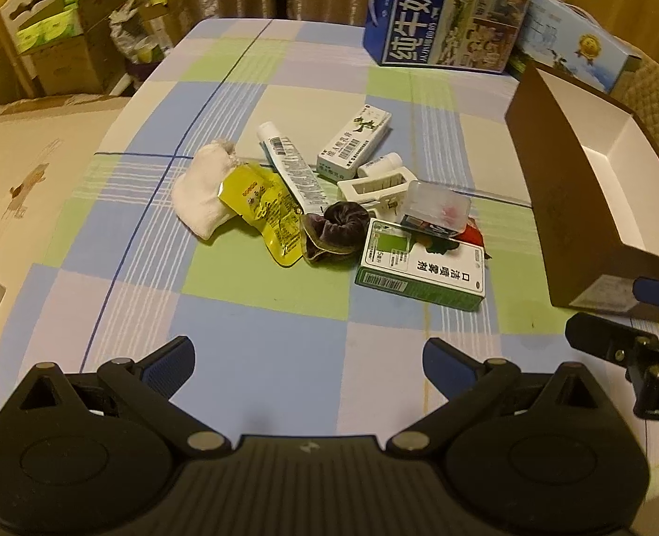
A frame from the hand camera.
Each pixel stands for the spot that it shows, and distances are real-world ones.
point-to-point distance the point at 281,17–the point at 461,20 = 47.5 in.
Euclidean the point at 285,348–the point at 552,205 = 12.9 in.
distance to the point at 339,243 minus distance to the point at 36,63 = -16.9 in.
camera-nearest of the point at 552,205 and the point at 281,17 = The point at 552,205.
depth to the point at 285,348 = 10.9 in.
